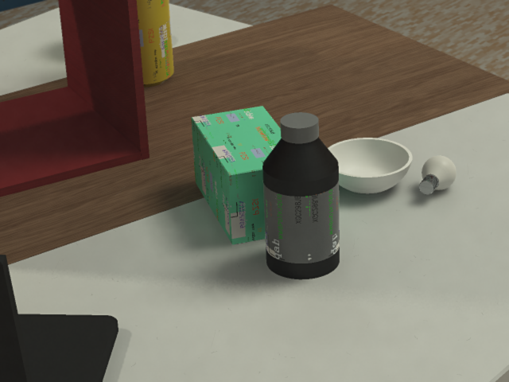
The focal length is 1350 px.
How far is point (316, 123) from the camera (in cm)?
104.6
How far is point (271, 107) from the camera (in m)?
1.39
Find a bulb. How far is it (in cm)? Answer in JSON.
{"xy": [437, 174], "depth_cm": 119.0}
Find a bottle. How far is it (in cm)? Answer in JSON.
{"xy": [301, 201], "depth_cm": 105.1}
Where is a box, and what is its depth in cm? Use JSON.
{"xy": [235, 167], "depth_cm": 111.6}
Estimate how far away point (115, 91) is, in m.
1.30
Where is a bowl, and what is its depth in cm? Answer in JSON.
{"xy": [371, 164], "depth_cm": 124.5}
